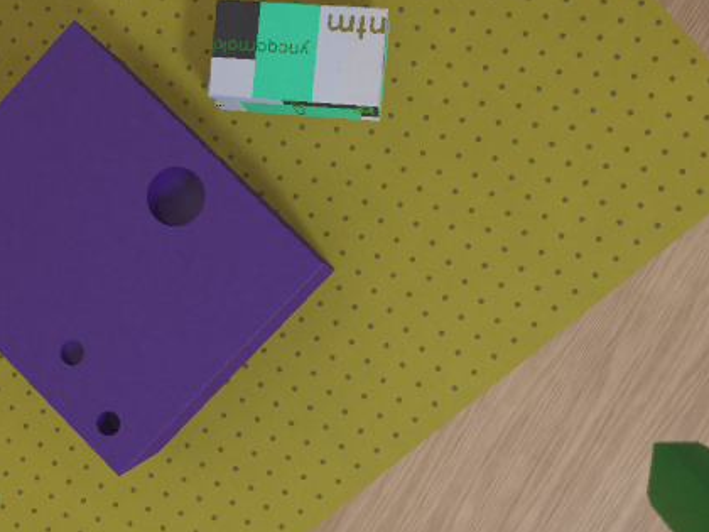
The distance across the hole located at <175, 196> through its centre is 1.0 in.
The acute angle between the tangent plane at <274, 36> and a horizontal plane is 0 deg.
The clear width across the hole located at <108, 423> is 0.4 in.
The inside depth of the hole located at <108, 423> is 0.6 in.
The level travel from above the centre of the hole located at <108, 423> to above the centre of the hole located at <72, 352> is 1.4 in.
